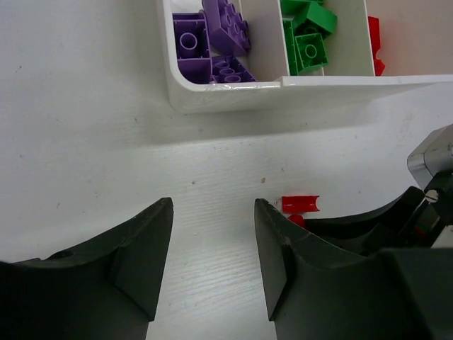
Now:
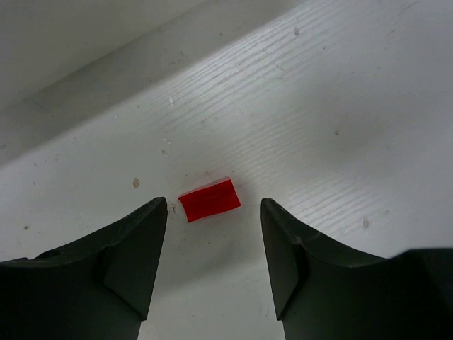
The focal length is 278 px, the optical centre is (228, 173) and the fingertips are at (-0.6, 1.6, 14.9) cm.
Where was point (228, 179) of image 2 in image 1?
[317, 195]
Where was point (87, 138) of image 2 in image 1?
[247, 145]
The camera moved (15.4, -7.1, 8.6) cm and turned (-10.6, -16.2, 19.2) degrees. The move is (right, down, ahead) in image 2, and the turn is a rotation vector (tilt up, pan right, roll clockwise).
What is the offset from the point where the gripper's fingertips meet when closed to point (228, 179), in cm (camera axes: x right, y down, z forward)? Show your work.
Same point in image 1: (317, 195)
Lens distortion: small
Corrected for the turn = (317, 195) rotated by (10.6, 16.2, -19.2) degrees = (409, 93)
Parallax in x = 409 - 228 = 181 px
Pixels from centre = 409 - 228 = 181 px
Depth = (focal length × move right - pixels from centre × move ahead) / parallax = (278 × 15.4 - 181 × 8.6) / 181 = (4281.2 - 1556.6) / 181 = 2724.6 / 181 = 15.1 cm
Right of the camera = (x - centre x) × depth / focal length = (228 - 228) × 15.1 / 278 = 0.0 cm
Down from the camera = (y - centre y) × depth / focal length = (179 - 173) × 15.1 / 278 = 0.3 cm
Offset = (right, down, depth) - fingertips = (0.0, 0.3, 15.1) - (-0.6, 1.6, 14.9) = (0.6, -1.3, 0.2) cm
Between the fingers? maybe
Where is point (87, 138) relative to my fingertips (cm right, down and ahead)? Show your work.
Same point in image 1: (247, 145)
Lens distortion: small
Corrected for the turn = (247, 145) rotated by (10.6, 16.2, -19.2) degrees = (310, 70)
Parallax in x = 310 - 87 = 223 px
Pixels from centre = 310 - 228 = 82 px
Depth = (focal length × move right - pixels from centre × move ahead) / parallax = (278 × 15.4 - 82 × 8.6) / 223 = (4281.2 - 705.2) / 223 = 3576 / 223 = 16.0 cm
Right of the camera = (x - centre x) × depth / focal length = (87 - 228) × 16.0 / 278 = -8.1 cm
Down from the camera = (y - centre y) × depth / focal length = (138 - 173) × 16.0 / 278 = -2.0 cm
Offset = (right, down, depth) - fingertips = (-8.1, -2.0, 16.0) - (-0.6, 1.6, 14.9) = (-7.5, -3.6, 1.1) cm
Between the fingers? no
